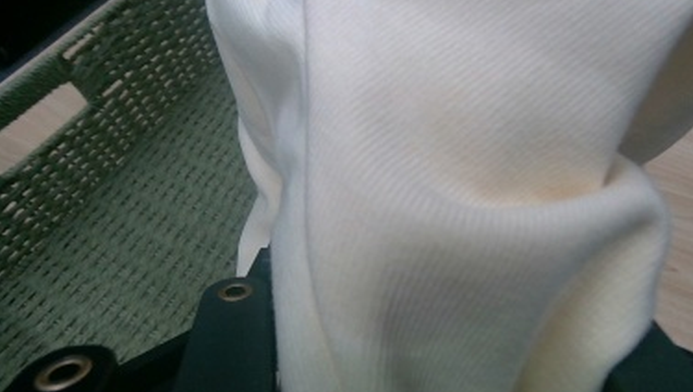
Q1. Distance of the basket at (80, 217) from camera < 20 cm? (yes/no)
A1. no

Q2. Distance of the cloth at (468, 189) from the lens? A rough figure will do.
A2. approx. 5 cm

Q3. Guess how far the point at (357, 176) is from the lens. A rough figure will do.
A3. approx. 5 cm

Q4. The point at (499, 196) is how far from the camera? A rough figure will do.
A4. approx. 5 cm

